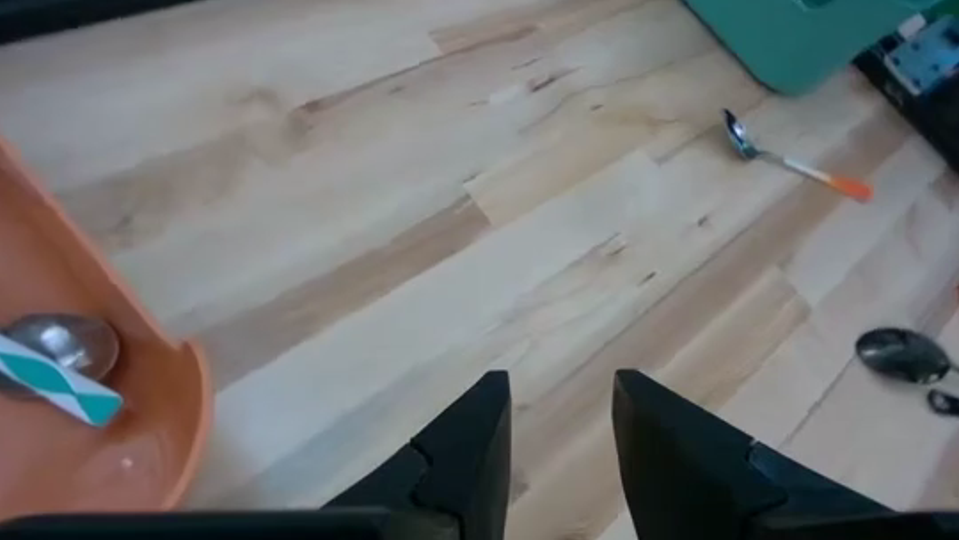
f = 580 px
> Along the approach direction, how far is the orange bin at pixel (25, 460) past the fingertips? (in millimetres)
Approx. 103 millimetres.
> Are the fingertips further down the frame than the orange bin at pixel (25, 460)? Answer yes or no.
No.
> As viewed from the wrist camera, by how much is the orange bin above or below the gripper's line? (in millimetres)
90 millimetres down.
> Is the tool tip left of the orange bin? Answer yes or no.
No.
